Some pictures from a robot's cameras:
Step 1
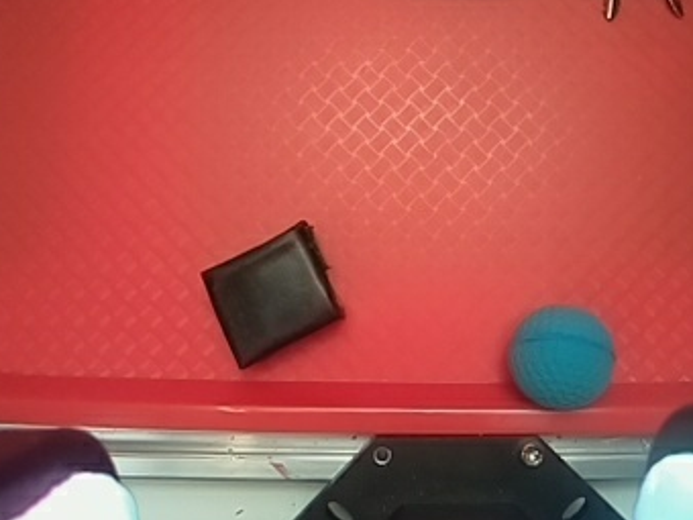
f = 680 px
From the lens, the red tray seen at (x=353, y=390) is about 11 in away.
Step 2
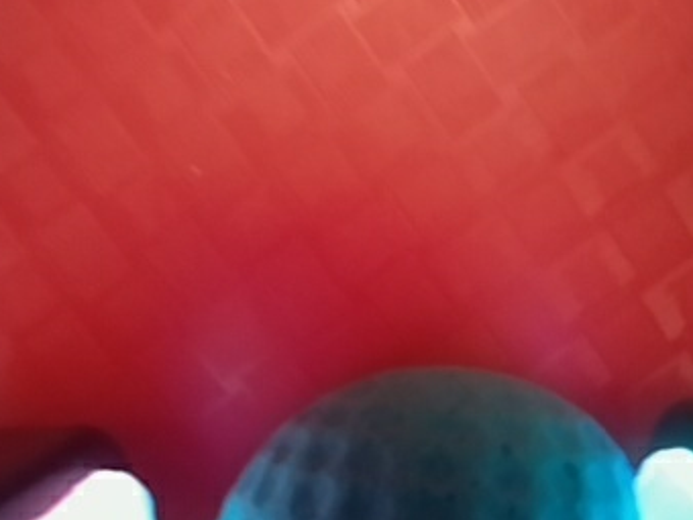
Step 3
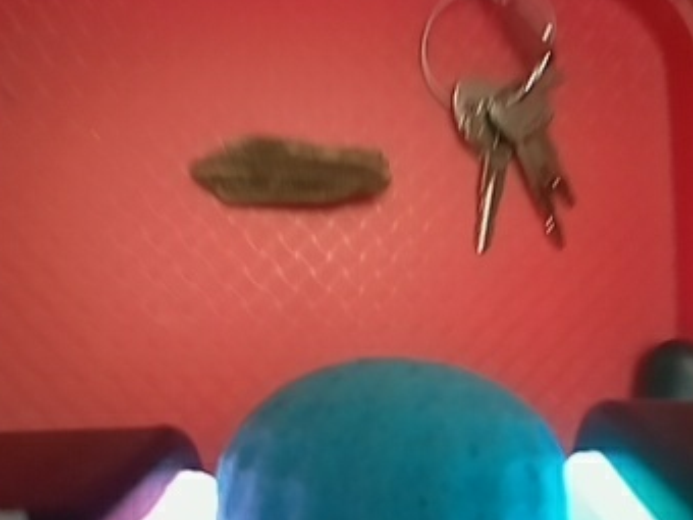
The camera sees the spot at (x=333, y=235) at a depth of 10 in.
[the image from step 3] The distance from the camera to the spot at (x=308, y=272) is 10 in.
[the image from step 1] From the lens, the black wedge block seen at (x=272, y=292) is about 11 in away.
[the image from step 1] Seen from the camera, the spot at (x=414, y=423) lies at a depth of 11 in.
